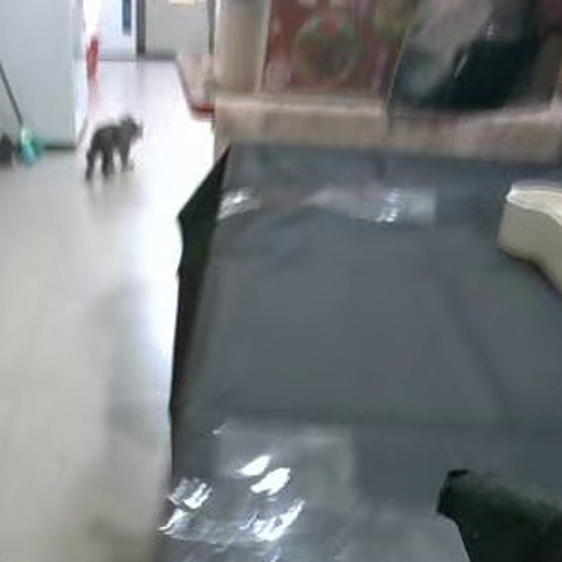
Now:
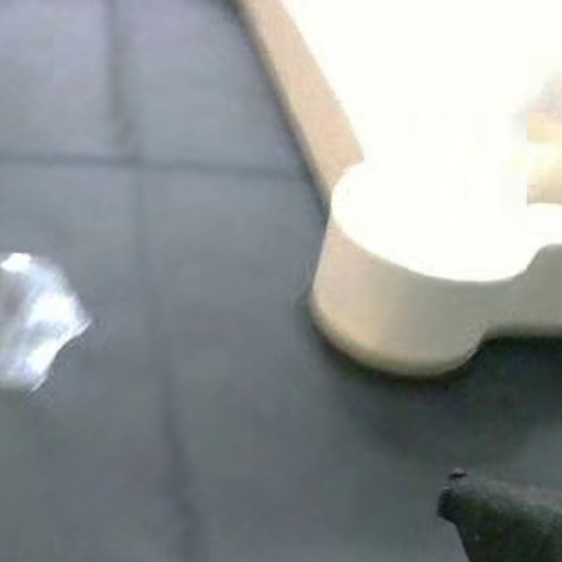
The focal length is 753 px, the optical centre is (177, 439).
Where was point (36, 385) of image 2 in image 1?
out of view
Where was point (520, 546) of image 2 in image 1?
on the gripper
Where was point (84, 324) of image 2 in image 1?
out of view
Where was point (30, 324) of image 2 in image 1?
out of view
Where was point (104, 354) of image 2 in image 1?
out of view
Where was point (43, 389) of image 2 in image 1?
out of view
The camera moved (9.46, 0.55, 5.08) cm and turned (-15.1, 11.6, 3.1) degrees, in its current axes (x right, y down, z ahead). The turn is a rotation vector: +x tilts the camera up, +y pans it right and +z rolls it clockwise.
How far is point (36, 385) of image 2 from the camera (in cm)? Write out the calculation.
Same point in image 1: out of view, so can't triangulate
Depth by eye ≈ 21.0 cm
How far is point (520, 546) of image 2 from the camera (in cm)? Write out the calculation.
Same point in image 1: it moves with the camera, so can't triangulate
Depth by eye ≈ 8.6 cm
